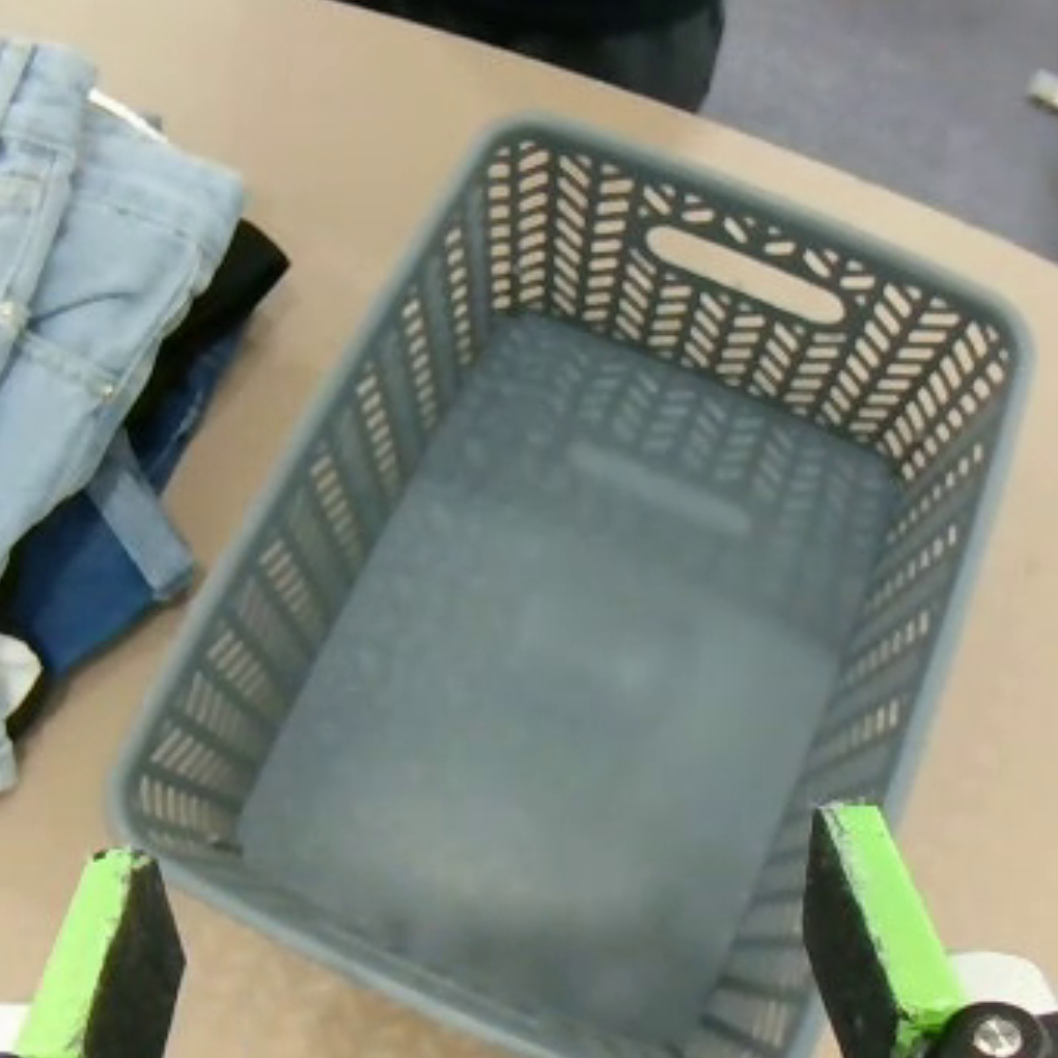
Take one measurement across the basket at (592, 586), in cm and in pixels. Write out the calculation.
Real span ≈ 21.9 cm
Edge pixels: (278, 469), (920, 741)
Apparent span = √((920 − 278)² + (741 − 469)²) = 697 px
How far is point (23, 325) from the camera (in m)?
0.38
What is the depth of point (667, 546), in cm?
47.9
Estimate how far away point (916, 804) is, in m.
0.45
